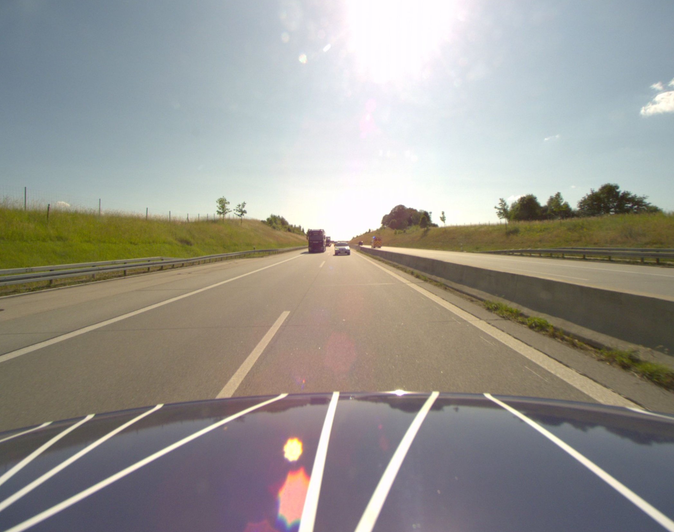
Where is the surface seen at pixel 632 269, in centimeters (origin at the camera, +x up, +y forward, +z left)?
(-15, 1479, -1478)

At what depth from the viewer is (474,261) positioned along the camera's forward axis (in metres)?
22.5

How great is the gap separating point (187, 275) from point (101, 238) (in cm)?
686

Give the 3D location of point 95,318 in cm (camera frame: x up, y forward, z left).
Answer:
(-125, 722, 586)

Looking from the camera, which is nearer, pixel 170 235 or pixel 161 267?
pixel 161 267

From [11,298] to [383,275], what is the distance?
13914mm

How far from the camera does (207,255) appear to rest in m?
27.8

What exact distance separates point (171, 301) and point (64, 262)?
407 inches

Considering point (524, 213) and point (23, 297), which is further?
point (524, 213)

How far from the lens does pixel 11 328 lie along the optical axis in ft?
21.5

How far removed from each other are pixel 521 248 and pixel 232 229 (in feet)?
124

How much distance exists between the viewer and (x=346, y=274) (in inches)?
593

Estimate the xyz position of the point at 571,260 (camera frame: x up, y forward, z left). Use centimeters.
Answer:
(46, 2177, -1729)

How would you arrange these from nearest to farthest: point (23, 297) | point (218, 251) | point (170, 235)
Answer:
point (23, 297)
point (170, 235)
point (218, 251)

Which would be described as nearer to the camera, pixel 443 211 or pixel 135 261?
pixel 135 261

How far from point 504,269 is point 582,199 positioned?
76537 millimetres

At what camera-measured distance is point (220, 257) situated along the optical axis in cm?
2740

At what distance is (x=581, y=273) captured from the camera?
13.9 m

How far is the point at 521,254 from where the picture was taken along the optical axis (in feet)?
92.5

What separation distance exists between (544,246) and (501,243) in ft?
29.9

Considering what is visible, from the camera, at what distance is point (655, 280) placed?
11473 mm

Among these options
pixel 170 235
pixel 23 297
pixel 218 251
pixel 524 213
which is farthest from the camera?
pixel 524 213

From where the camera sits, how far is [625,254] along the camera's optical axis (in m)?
17.9
